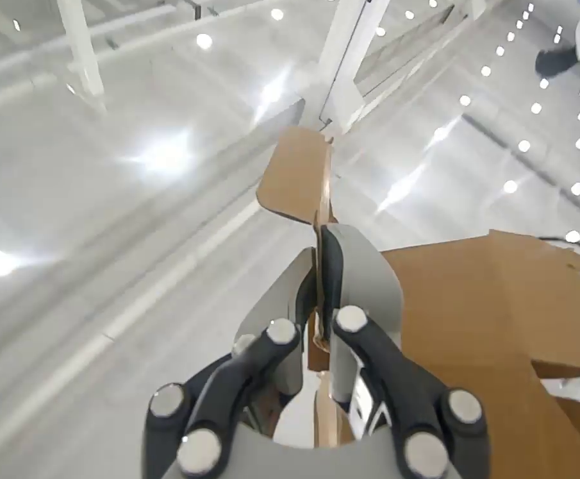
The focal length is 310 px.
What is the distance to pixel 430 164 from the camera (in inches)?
208.46

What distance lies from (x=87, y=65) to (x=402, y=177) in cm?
462.5

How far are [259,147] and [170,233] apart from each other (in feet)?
6.836

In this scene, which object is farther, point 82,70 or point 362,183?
point 362,183

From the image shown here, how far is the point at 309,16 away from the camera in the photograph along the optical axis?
5809 millimetres

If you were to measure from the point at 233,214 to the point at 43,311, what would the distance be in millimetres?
2529

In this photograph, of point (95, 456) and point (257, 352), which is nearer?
point (257, 352)

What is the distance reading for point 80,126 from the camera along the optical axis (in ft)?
12.355

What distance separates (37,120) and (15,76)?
0.548 metres

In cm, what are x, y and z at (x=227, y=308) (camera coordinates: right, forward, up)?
(-80.2, 417.5, -91.4)

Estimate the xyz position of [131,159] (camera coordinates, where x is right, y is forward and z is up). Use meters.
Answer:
(-1.967, 3.923, 1.007)

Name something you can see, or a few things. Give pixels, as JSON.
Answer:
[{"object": "carton", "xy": [504, 383]}]

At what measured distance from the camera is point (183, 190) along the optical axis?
4.296 meters

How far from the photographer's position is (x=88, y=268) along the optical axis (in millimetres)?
3590

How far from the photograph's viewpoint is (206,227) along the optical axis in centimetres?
439.7

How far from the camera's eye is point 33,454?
293.2 cm

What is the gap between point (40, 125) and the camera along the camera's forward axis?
353.5 centimetres

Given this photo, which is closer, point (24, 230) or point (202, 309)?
point (24, 230)
